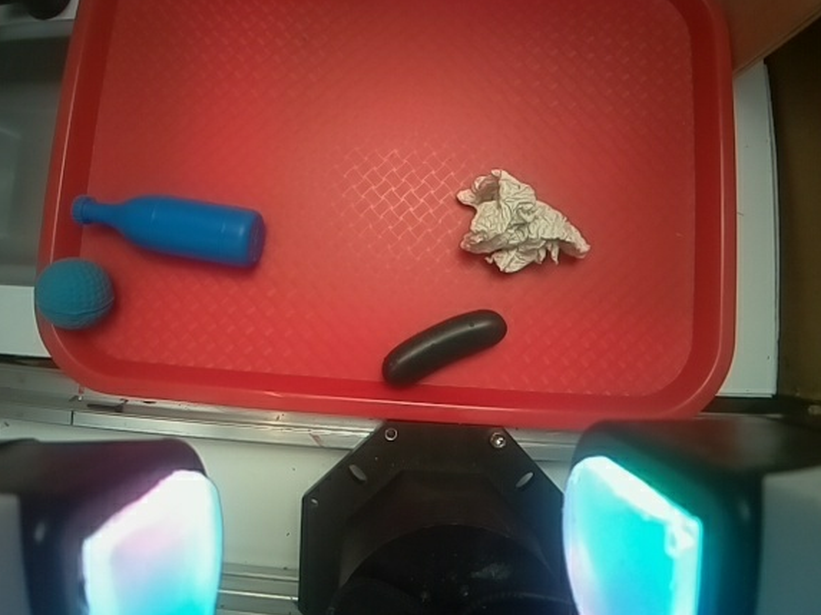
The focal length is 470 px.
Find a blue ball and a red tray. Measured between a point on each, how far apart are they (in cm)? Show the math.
Blue ball: pixel (75, 293), depth: about 25.5 cm
Red tray: pixel (373, 387), depth: about 27.4 cm
Difference in the image plane: about 17.4 cm
Depth difference = 27.4 - 25.5 = 1.9 cm
Total distance = sqrt(difference in the image plane^2 + depth difference^2) = sqrt(17.4^2 + 1.9^2) = 17.5 cm
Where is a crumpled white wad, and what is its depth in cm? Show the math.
Location: (522, 222)
Opposite edges: (488, 262), (541, 201)
Apparent size = sqrt((541 - 488)^2 + (262 - 201)^2) = 81 px
Actual size: about 4.5 cm
Distance from the camera = focal length * actual size / apparent size = 470 * 4.5 / 81 = 26.1 cm
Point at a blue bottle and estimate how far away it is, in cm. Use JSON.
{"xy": [174, 228], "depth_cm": 25.6}
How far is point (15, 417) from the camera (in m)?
0.283
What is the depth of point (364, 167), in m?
0.288
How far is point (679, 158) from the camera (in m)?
0.285
